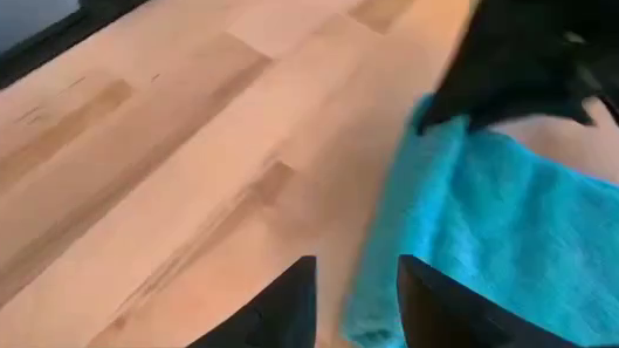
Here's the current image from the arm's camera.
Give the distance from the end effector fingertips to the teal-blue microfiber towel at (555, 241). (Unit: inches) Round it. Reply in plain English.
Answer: The gap between the jaw tips and the teal-blue microfiber towel at (555, 241) is about 6 inches.
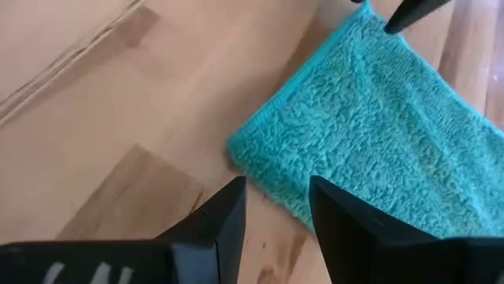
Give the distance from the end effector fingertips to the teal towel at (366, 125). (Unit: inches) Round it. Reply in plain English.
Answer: The gap between the jaw tips and the teal towel at (366, 125) is about 3 inches.
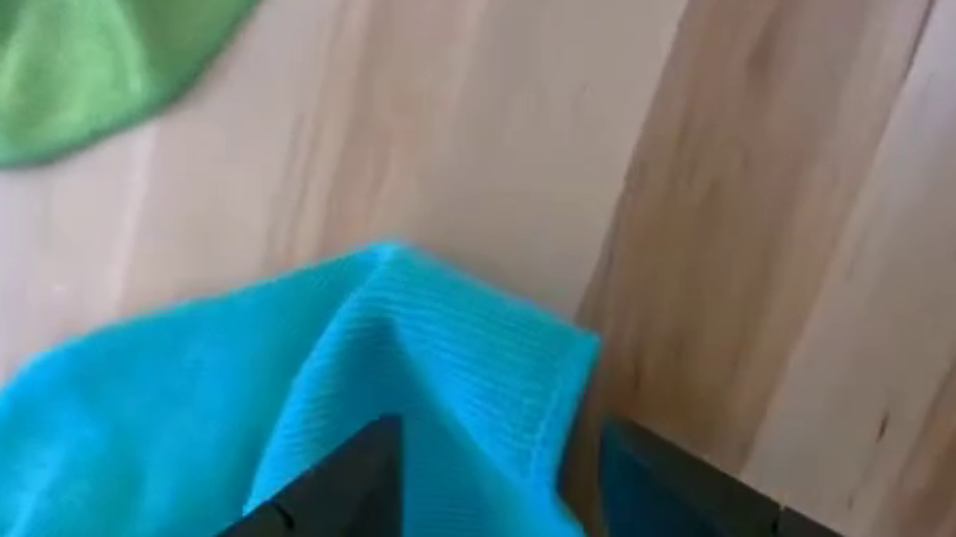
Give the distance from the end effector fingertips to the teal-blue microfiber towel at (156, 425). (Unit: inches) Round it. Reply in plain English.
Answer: The gap between the jaw tips and the teal-blue microfiber towel at (156, 425) is about 5 inches.
